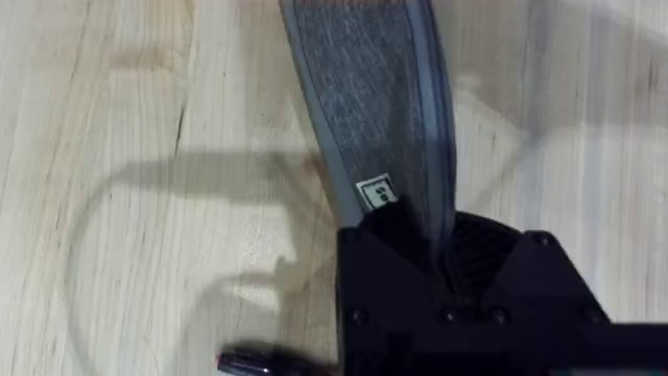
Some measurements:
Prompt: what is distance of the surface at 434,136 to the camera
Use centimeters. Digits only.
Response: 16.8

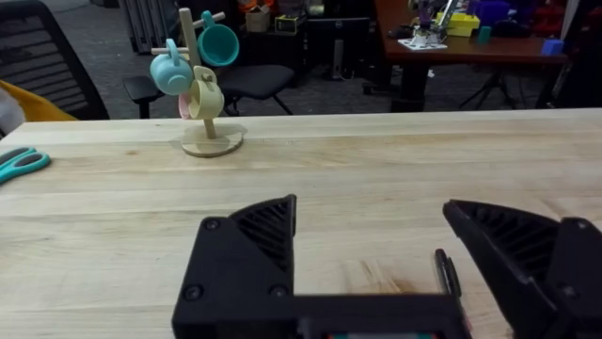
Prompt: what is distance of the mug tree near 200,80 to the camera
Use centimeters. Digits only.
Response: 49.7

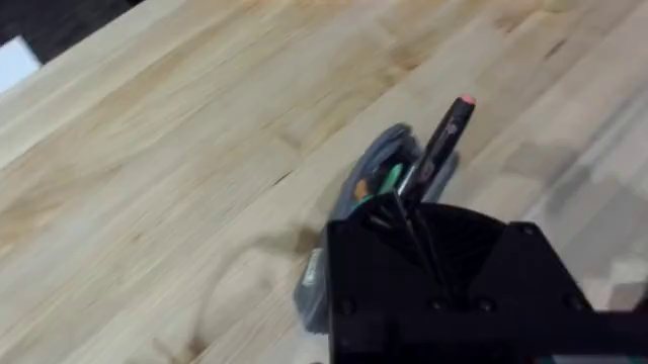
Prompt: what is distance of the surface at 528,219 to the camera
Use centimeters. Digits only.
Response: 44.5

